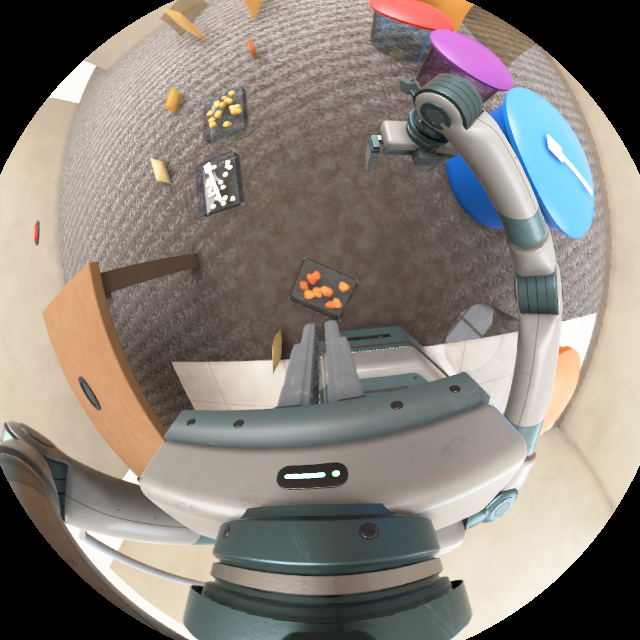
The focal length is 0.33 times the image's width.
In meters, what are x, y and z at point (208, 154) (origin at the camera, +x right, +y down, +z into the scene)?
(-0.404, -0.600, 0.526)

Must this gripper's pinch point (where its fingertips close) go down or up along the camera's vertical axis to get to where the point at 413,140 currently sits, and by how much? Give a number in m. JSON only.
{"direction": "up", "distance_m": 0.278}

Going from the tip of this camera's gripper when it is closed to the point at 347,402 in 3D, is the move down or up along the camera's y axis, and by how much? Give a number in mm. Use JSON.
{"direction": "down", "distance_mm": 17}

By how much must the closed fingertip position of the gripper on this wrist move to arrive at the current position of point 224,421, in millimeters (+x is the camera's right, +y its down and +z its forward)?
(-40, 27, -137)

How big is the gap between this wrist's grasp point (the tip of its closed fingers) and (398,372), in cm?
32.5

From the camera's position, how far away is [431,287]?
63.0 cm

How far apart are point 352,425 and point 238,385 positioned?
35.15 inches

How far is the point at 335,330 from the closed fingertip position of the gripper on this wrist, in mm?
34

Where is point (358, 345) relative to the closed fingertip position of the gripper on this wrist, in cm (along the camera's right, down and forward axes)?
(10.3, 5.6, 35.9)

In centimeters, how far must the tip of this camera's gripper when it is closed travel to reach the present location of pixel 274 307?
52.5

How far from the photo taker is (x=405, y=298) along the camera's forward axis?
0.653 meters

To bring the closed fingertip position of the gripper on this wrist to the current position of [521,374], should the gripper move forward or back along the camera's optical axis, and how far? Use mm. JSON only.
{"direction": "forward", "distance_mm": 30}

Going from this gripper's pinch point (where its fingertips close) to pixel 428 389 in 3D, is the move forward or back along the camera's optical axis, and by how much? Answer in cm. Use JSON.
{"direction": "back", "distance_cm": 13.8}

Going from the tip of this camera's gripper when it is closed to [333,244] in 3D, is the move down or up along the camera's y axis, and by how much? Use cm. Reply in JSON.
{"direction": "up", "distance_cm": 24.4}

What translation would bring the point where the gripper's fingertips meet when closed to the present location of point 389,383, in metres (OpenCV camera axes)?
(0.162, 0.137, 0.260)

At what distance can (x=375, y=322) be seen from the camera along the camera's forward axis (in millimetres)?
691

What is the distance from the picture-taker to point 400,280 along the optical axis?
2.082ft

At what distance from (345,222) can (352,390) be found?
597 millimetres

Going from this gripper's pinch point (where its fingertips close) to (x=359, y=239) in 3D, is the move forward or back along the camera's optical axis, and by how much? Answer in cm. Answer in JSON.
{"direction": "forward", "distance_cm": 39.7}

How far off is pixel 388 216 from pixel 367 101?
44.2 centimetres
